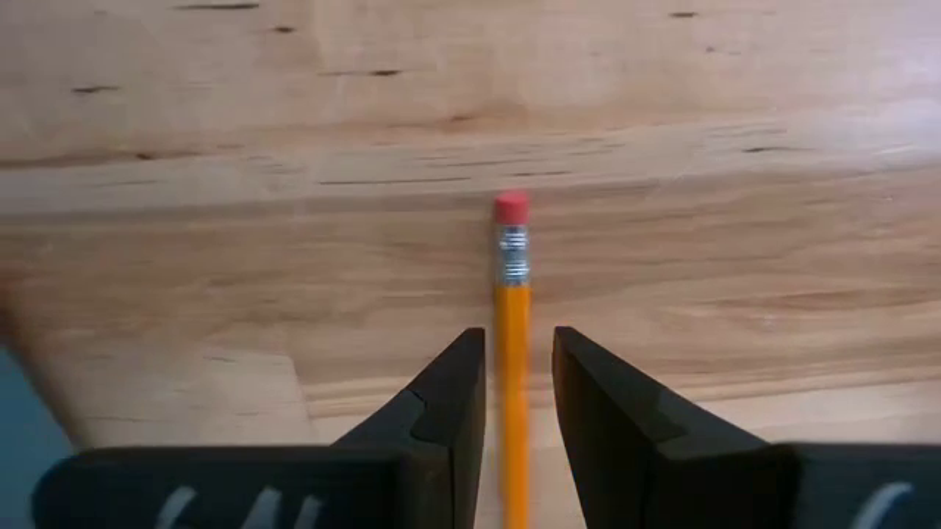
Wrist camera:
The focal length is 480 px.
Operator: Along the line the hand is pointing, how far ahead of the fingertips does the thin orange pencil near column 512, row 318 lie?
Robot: about 6 millimetres
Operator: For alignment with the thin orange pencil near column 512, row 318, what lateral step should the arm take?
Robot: left 3 millimetres
